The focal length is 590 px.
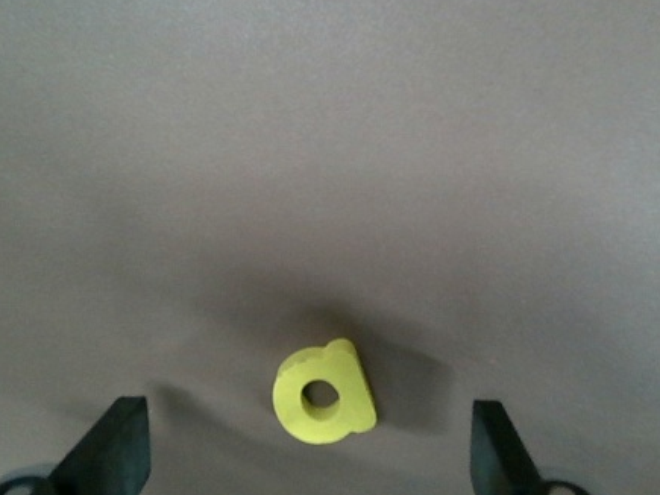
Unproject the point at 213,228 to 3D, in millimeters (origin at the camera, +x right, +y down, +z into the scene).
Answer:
(-31, -5, 156)

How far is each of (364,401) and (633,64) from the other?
0.363 ft

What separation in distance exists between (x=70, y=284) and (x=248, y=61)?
0.077 metres

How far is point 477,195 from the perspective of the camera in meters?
0.151

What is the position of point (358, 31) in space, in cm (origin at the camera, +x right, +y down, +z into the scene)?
(0.7, -5.4, 14.3)

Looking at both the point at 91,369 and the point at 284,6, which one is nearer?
the point at 284,6

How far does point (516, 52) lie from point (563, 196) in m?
0.039

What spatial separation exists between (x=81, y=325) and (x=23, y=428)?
0.036 m

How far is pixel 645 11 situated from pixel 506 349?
0.094 m

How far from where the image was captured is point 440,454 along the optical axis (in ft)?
0.553

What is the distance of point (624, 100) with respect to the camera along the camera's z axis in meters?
0.143

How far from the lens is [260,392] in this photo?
0.546ft

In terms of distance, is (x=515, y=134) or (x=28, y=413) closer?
(x=515, y=134)

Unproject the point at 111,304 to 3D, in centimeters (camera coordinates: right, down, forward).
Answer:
(-5.9, 1.5, 16.2)

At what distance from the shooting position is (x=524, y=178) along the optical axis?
14.9cm

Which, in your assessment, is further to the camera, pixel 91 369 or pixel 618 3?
pixel 91 369

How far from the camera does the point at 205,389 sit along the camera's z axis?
0.548ft

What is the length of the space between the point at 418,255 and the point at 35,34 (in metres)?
0.113

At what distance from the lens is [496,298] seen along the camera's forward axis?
157 millimetres

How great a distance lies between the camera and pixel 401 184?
0.495 feet

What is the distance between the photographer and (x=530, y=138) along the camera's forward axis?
5.78 inches
